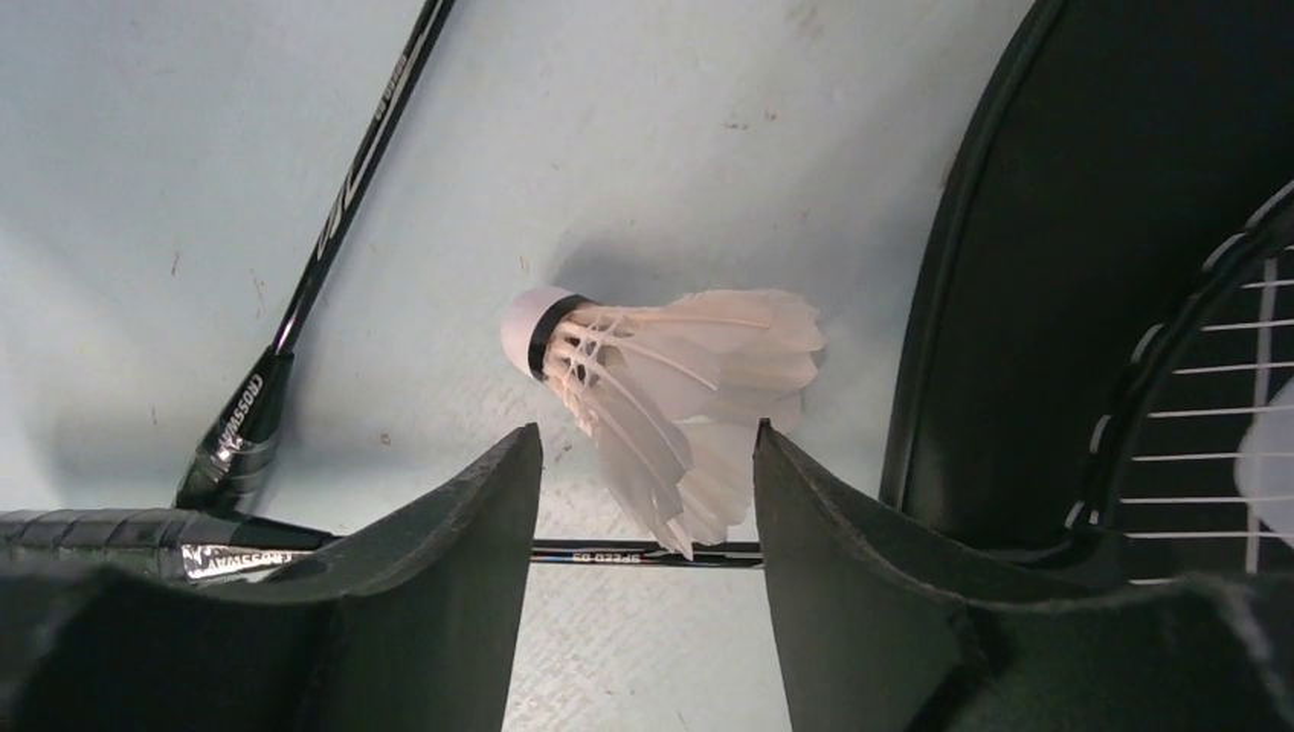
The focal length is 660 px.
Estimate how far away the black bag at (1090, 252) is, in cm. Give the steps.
Physical size: about 5.0 cm
Edges: (950, 182), (1179, 297)
Size in pixels = sqrt((1179 - 950)^2 + (297 - 182)^2) = 256 px
Distance from the camera = focal length * physical size / size in pixels = 660 * 5.0 / 256 = 12.9 cm
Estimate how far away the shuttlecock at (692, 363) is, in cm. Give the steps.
Physical size: about 5.6 cm
Edges: (593, 439), (787, 291)
Size in pixels = sqrt((787 - 593)^2 + (439 - 291)^2) = 244 px
Distance from the camera = focal length * physical size / size in pixels = 660 * 5.6 / 244 = 15.1 cm
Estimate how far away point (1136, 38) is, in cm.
12.2
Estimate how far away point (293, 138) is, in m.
0.212
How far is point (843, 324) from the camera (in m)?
0.175
